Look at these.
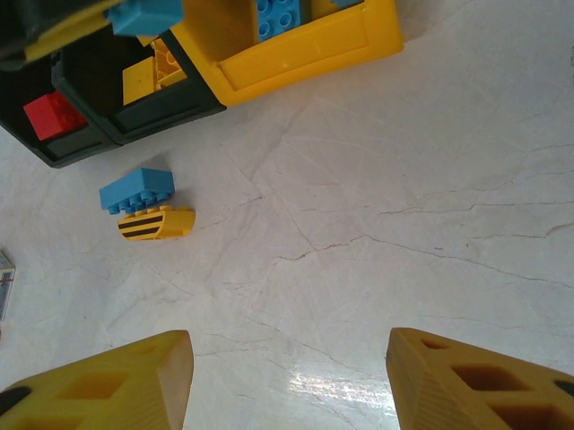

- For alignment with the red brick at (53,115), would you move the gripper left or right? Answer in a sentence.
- Pretty sure it's left.
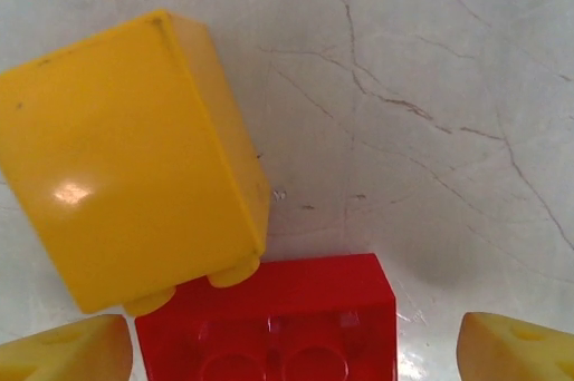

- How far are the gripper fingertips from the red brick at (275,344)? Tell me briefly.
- 0.008 m, roughly.
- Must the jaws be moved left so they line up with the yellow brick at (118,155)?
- yes
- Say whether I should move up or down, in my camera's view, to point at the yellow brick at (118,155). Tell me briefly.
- Up from the camera's view.
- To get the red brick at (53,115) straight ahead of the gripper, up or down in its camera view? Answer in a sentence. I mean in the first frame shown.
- It's up.
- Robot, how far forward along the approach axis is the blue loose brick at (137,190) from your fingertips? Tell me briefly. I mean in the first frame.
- 0.198 m more.
